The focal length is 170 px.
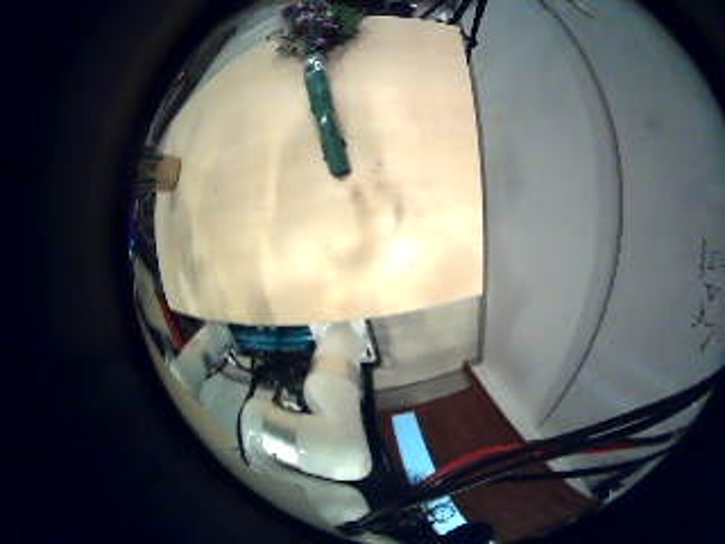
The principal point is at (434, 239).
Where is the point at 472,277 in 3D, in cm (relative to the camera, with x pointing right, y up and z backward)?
(8.9, -9.1, -39.6)

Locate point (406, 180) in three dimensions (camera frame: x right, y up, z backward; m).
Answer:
(-0.055, 0.114, -0.314)

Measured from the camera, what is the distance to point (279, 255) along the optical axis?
250mm

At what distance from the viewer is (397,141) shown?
29.7 centimetres

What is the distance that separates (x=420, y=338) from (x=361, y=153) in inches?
51.17

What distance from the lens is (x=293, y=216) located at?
0.252 m

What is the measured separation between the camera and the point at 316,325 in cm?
31.2

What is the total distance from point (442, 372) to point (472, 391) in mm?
322

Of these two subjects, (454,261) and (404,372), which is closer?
(454,261)

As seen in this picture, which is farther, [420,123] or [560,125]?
[420,123]

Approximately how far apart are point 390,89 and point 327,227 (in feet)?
1.011

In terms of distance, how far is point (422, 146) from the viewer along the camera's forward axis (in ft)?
1.031

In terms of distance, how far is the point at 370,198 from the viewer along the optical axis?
11.70 inches

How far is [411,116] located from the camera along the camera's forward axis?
11.68 inches

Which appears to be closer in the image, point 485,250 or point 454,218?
point 454,218

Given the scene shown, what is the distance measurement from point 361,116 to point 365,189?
0.483ft

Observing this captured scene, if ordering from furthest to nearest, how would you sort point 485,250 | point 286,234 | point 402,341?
point 402,341 → point 485,250 → point 286,234

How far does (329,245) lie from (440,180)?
0.825 feet

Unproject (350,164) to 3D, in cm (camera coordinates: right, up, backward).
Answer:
(-15.2, 13.5, -27.0)

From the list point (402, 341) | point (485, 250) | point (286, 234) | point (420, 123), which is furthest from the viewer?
point (402, 341)

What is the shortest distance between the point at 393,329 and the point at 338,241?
105.8 cm

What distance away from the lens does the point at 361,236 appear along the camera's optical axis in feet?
0.988

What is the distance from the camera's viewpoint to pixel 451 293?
384 millimetres
